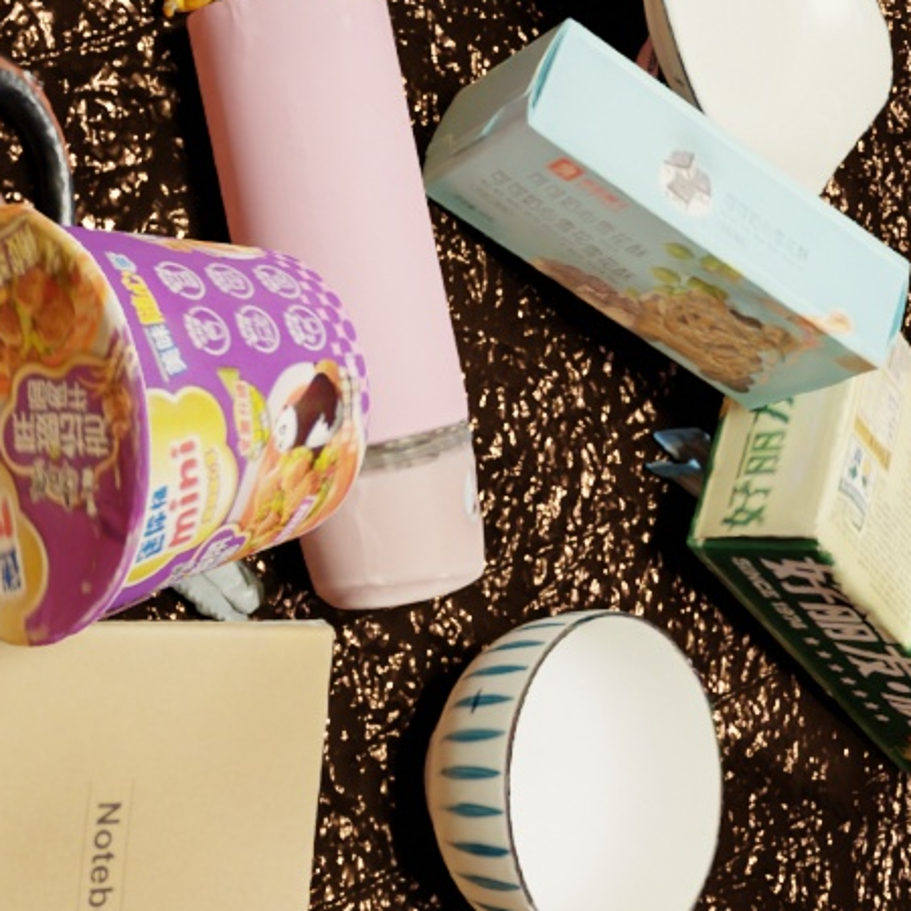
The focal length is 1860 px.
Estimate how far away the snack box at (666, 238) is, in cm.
69.0
